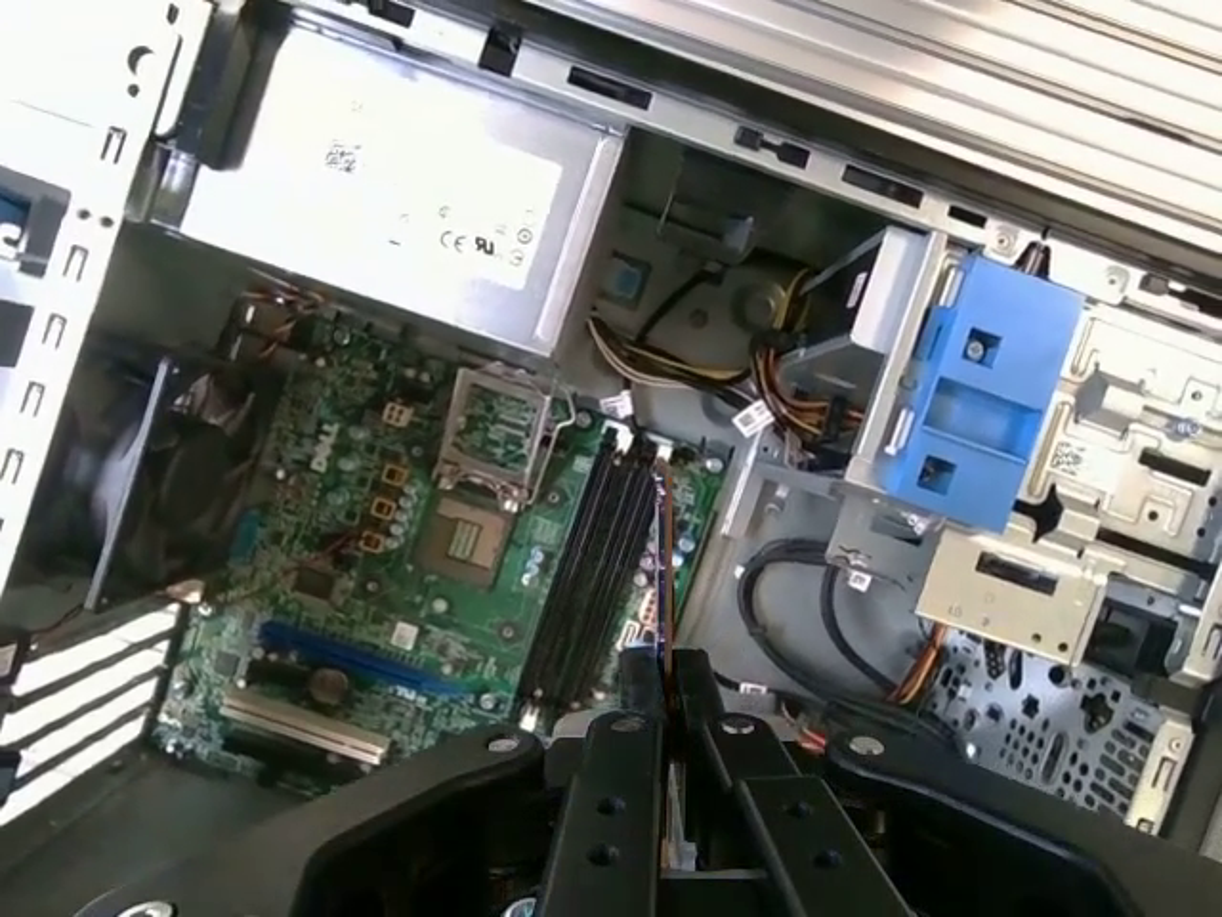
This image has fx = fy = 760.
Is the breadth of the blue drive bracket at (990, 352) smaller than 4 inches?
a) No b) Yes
b
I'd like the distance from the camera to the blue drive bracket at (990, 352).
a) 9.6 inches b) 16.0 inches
a
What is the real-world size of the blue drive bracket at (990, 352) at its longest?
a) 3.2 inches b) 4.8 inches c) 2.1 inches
a
